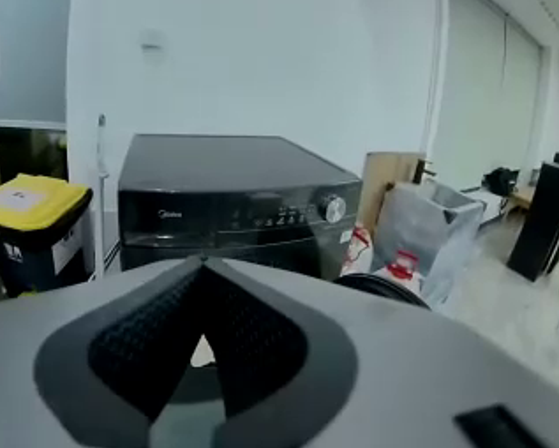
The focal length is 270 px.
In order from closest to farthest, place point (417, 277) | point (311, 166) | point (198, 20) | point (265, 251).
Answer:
point (265, 251)
point (311, 166)
point (198, 20)
point (417, 277)

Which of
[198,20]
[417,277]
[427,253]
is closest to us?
[198,20]

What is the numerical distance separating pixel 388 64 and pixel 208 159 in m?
1.507

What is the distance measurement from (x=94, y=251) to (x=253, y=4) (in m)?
1.457

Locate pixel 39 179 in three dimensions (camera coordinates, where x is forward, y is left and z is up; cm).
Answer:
(90.8, 107.8, 12.9)

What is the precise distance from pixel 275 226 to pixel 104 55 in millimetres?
1004

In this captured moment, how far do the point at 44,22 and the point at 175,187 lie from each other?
1.364 meters

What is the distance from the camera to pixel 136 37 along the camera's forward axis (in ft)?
2.708

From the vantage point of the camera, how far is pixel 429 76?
5.877 feet

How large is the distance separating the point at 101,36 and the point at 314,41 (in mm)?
1087

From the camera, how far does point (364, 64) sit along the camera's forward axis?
1443 mm

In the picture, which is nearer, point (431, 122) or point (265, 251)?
point (265, 251)

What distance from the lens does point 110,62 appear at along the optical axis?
2.714ft

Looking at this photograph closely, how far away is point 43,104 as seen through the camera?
97.8 cm

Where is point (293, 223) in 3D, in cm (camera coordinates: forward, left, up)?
(65.3, -3.3, 0.2)

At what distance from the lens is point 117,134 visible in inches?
39.62

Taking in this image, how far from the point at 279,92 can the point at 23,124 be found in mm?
1478

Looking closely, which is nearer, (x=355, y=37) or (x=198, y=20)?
(x=198, y=20)

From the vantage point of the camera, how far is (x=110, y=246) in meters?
1.010

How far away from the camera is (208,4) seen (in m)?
0.888

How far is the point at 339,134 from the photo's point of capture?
62.54 inches

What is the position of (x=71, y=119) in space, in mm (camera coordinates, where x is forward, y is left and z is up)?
(849, 880, 400)

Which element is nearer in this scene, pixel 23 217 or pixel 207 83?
pixel 23 217
